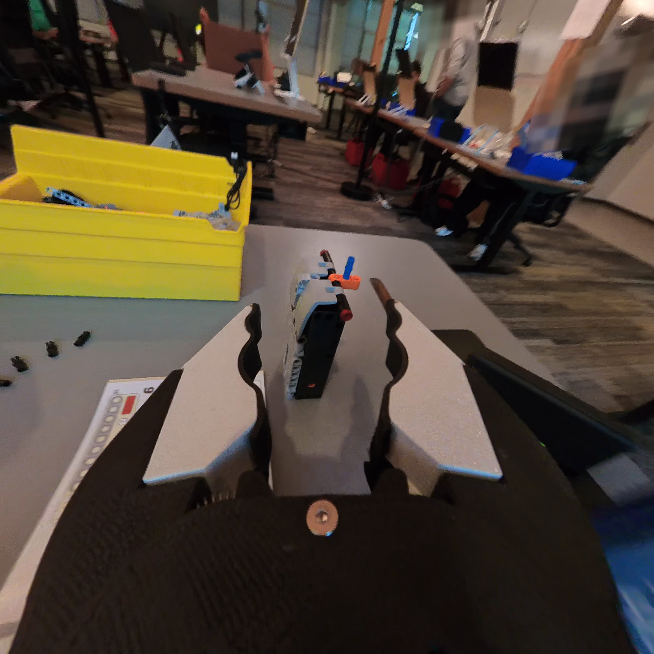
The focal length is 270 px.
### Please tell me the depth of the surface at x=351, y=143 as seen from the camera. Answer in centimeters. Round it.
395 centimeters.

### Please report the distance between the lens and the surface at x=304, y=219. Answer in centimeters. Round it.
233 centimeters.

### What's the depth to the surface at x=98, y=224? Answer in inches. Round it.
9 inches.

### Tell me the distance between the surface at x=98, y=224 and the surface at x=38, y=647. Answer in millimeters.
281 millimeters.

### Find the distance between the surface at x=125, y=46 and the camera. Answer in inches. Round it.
51 inches.

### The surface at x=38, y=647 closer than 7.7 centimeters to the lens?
Yes.

